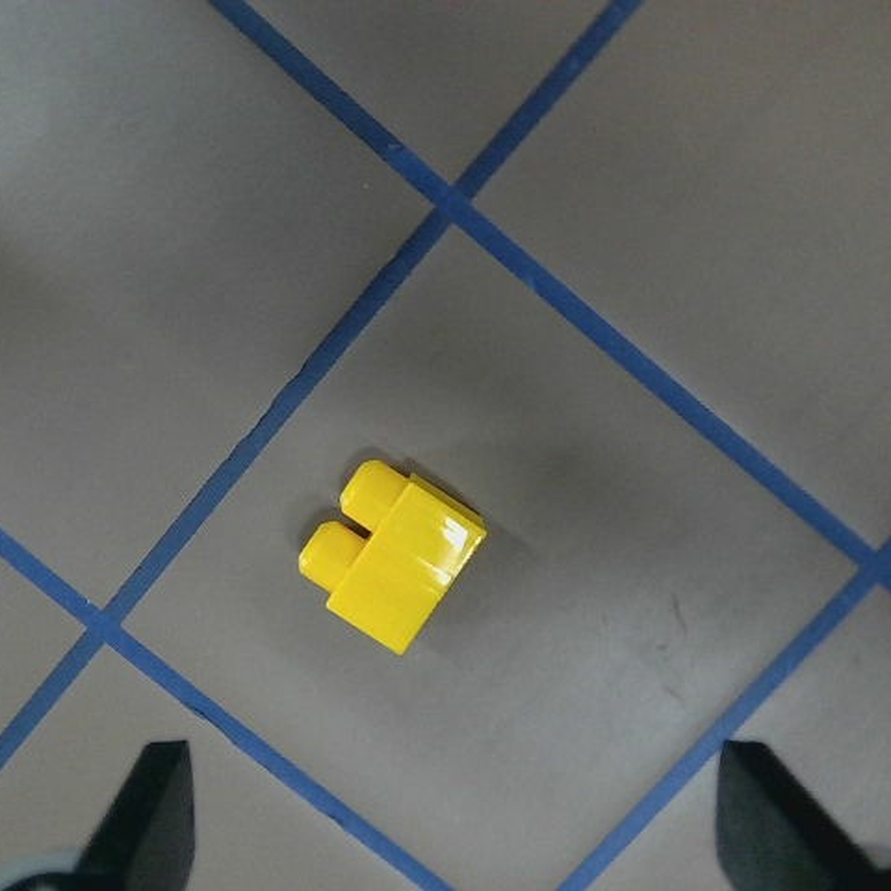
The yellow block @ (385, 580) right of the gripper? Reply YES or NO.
NO
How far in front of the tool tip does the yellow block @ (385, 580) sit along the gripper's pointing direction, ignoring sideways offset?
Roughly 18.3 centimeters
